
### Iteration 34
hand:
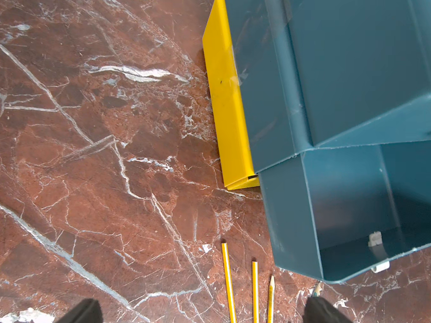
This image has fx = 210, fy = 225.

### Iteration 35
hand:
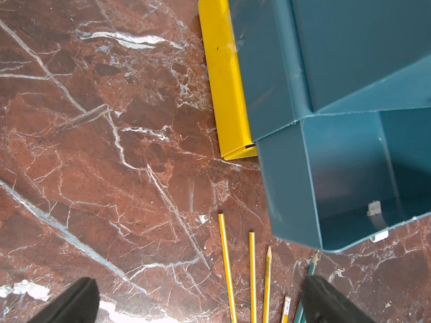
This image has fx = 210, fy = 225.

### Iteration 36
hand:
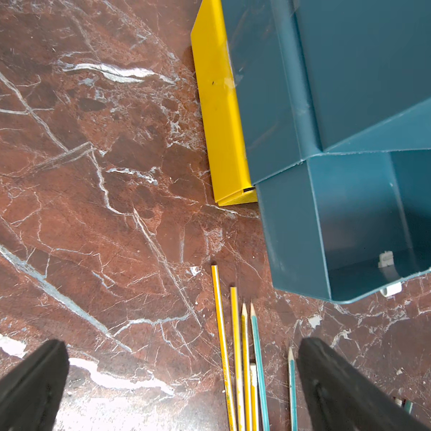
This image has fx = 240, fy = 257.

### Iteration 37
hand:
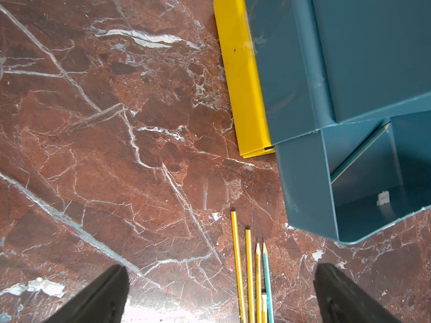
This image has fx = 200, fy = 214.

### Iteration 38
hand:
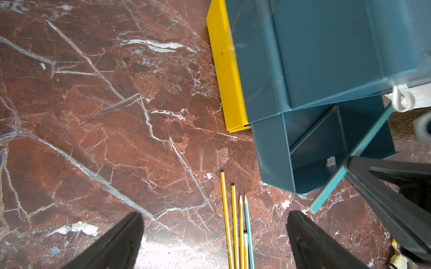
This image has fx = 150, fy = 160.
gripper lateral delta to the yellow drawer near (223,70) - right by 1.5 cm
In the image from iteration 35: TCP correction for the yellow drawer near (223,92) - right by 2.7 cm, up by 4.8 cm
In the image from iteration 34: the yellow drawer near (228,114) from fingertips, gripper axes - right by 3.0 cm, up by 4.8 cm, forward by 19.1 cm
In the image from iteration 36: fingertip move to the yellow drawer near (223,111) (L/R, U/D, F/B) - right by 4.2 cm, up by 6.5 cm, forward by 19.3 cm
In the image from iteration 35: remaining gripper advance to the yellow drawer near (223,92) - 19.6 cm
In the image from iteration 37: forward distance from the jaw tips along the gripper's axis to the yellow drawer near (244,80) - 17.0 cm
